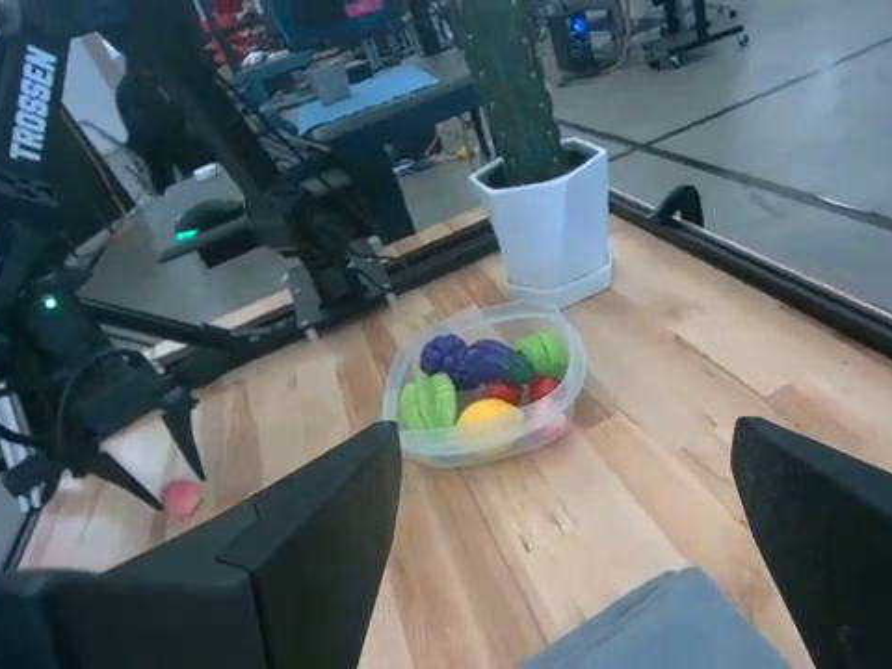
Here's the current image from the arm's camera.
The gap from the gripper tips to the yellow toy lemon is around 35.3 centimetres.
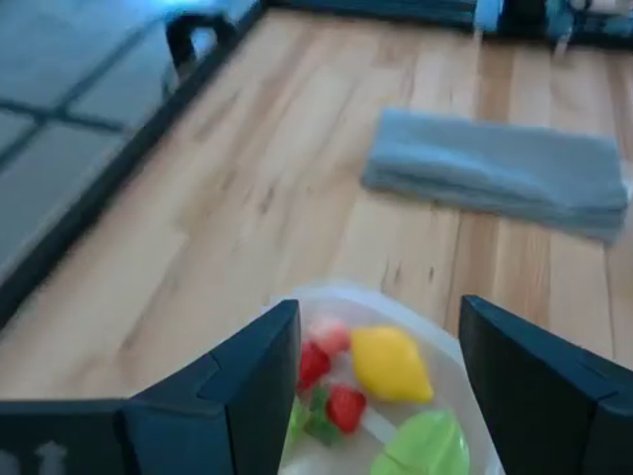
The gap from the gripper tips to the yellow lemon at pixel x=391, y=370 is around 16.5 centimetres.
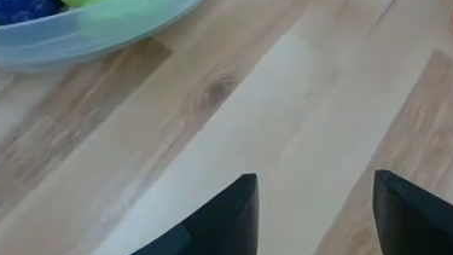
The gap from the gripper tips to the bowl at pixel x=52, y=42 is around 13.9 centimetres.
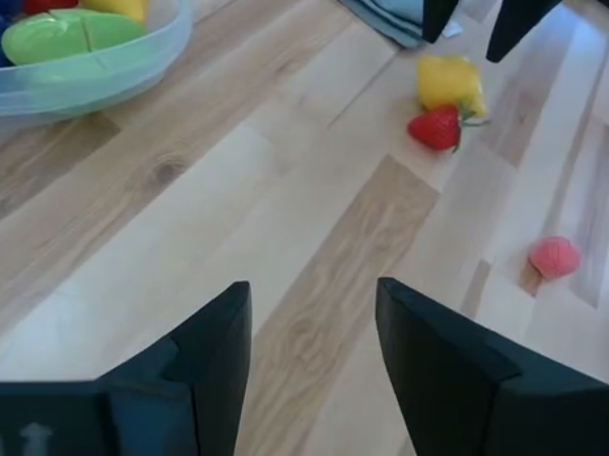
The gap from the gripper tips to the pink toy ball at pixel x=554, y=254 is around 24.1 centimetres.
